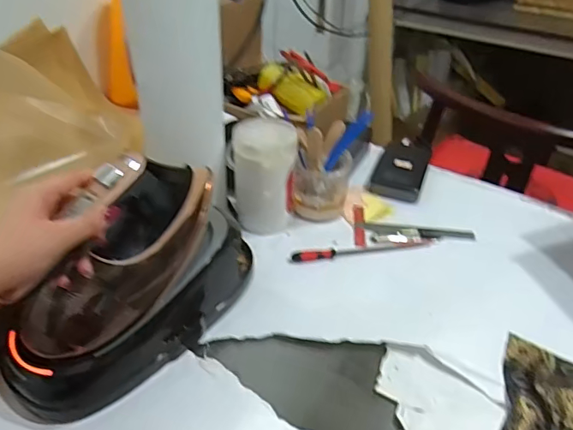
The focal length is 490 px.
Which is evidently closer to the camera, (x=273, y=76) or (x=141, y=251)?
(x=141, y=251)

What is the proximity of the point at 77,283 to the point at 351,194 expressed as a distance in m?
0.447

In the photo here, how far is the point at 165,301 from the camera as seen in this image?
1.712 feet

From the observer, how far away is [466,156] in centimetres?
133.8

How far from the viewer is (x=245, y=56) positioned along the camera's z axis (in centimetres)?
85.7

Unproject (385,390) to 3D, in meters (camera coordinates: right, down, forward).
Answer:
(0.104, 0.184, 0.520)

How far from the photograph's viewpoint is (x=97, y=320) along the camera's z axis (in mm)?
487

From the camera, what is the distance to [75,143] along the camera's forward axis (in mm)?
714

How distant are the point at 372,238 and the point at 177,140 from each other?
30.5cm

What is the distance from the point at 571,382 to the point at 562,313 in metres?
0.100

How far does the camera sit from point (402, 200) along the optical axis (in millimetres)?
761

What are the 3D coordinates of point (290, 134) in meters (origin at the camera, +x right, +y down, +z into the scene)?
(0.005, -0.105, 0.638)

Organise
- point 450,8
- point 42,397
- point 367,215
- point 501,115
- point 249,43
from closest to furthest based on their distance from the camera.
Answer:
point 42,397 < point 367,215 < point 249,43 < point 501,115 < point 450,8

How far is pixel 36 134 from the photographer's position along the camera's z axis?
27.04 inches

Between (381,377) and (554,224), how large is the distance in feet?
1.271

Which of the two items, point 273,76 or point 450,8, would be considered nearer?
point 273,76

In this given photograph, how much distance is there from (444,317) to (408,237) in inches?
5.55

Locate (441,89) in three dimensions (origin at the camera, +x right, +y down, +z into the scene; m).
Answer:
(0.318, -0.258, 1.026)

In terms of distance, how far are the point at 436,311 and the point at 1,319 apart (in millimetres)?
505

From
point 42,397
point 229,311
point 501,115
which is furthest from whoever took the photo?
point 501,115

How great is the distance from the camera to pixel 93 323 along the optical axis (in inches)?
19.10

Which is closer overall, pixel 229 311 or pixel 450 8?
pixel 229 311

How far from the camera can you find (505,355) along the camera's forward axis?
21.83 inches
